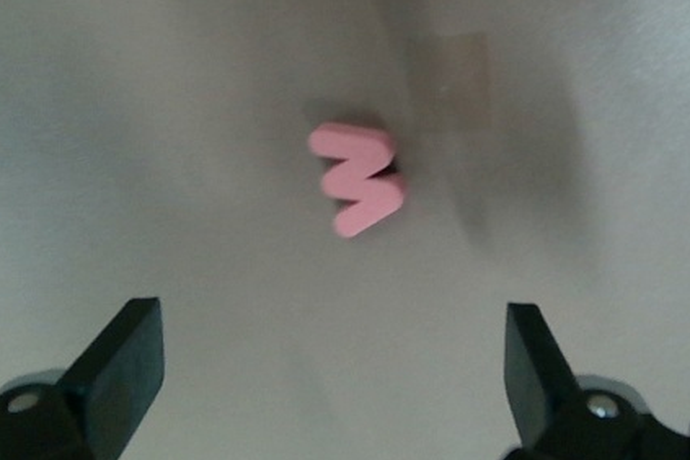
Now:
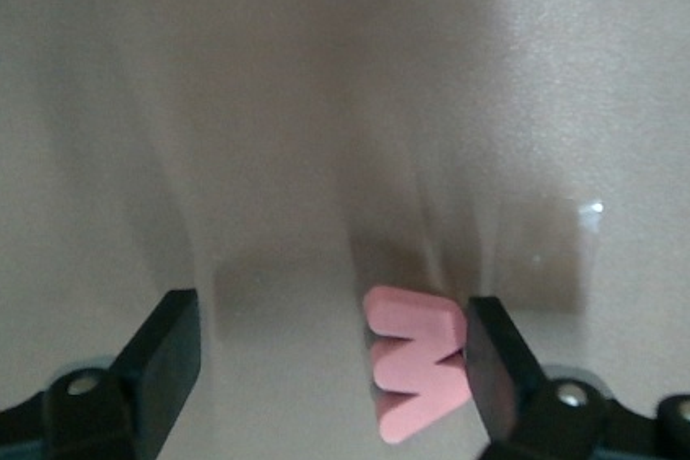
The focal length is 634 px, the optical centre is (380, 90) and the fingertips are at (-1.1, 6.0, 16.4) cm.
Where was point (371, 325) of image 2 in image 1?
[313, 150]
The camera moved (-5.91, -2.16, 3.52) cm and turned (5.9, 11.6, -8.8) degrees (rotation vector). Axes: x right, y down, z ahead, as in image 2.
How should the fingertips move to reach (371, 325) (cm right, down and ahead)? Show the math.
In image 1: (313, 150)
Lens distortion: small
Corrected for the turn = (313, 150) rotated by (-5.9, -11.6, 8.8) degrees = (163, 199)
Disparity in x = 163 − 371 = -208 px
Pixels from centre = 163 − 380 = -217 px
Depth = (focal length × move right − pixels from centre × move ahead) ÷ disparity = (634 × (-5.91) − (-217) × 3.52) ÷ (-208) = (-3746.94 − (-763.84)) ÷ (-208) = -2983.1 ÷ (-208) = 14.3 cm
Right of the camera = (x − centre x) × depth ÷ focal length = (371 − 380) × 14.3 ÷ 634 = -0.2 cm
Down from the camera = (y − centre y) × depth ÷ focal length = (325 − 90) × 14.3 ÷ 634 = 5.3 cm
Offset = (right, down, depth) − fingertips = (-0.2, 5.3, 14.3) − (-1.1, 6.0, 16.4) = (0.9, -0.7, -2.1) cm
Is that point where the fingertips would close? yes
